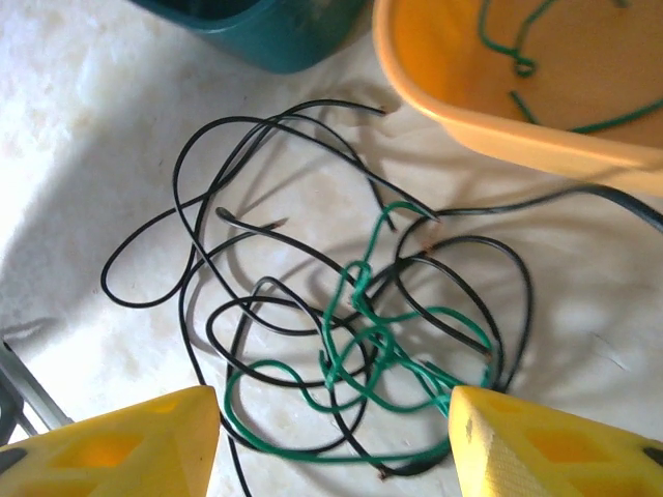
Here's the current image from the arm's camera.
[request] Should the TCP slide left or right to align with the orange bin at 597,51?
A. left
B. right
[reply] B.
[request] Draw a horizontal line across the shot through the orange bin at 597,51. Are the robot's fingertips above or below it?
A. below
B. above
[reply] A.
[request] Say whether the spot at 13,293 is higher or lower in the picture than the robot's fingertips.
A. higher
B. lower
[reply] A.
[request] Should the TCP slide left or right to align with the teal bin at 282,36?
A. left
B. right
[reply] A.
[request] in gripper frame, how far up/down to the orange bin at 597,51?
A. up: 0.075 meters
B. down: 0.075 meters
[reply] A.
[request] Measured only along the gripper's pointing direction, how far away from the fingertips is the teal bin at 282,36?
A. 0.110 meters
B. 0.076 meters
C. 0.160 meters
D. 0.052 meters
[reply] C.
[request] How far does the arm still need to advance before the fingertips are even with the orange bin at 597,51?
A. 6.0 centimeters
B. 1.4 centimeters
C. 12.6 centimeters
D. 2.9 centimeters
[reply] C.
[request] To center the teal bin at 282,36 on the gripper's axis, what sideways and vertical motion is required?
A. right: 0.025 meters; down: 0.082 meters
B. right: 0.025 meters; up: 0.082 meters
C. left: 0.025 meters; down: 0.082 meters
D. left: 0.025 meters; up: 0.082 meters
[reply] D.
